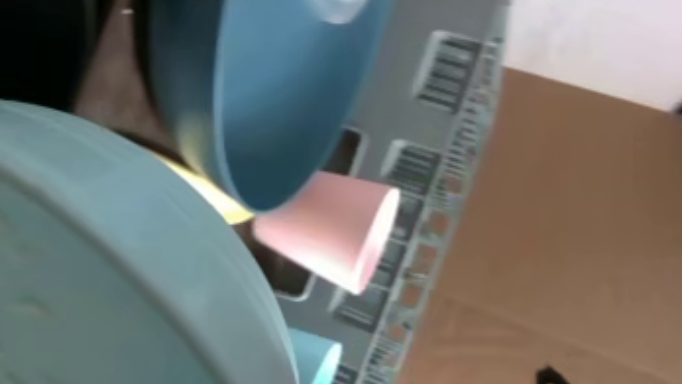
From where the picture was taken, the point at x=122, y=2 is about 23.8 cm away.
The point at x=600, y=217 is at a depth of 108.8 cm.
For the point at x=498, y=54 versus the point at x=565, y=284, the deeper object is the point at x=565, y=284.
